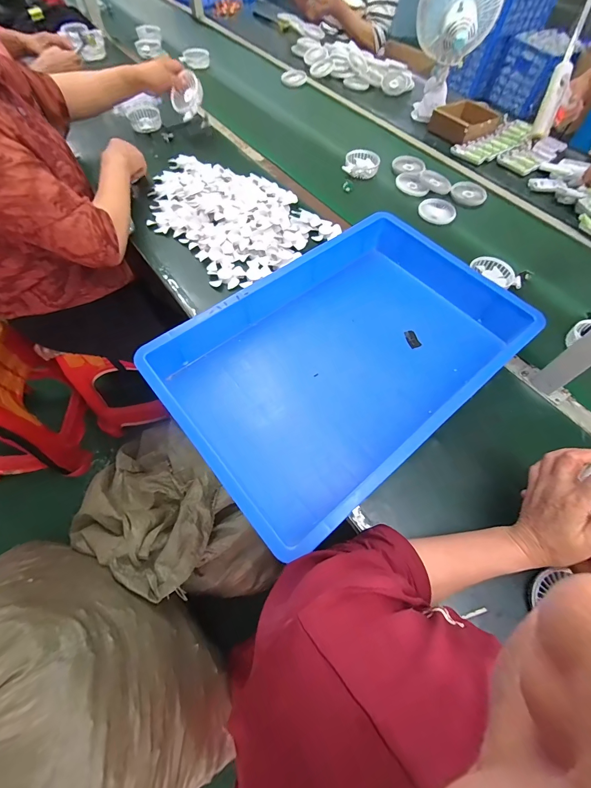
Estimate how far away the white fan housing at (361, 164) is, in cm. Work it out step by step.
Edges: (342, 166), (379, 166)
Physical size ≈ 9.8 cm
Apparent size = 379 − 342 = 37 px
Focal length ≈ 330 px
Depth = focal length × physical size ÷ apparent size = 330 × 9.8 ÷ 37 = 87.4 cm
